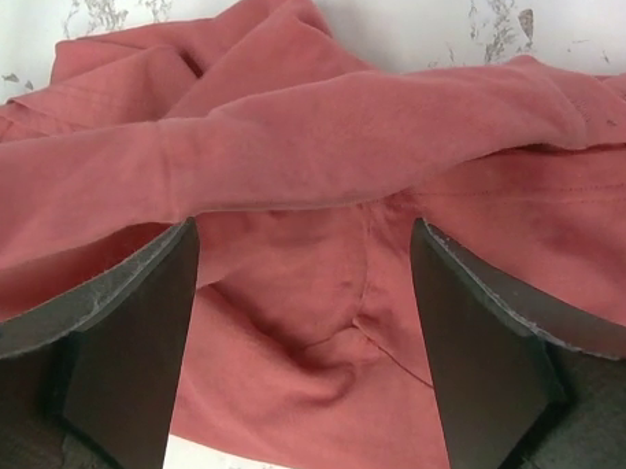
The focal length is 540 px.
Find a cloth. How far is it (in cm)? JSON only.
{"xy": [354, 147], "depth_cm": 19.2}
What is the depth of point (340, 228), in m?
0.28
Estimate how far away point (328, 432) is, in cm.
26.2
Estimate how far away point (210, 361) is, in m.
0.29
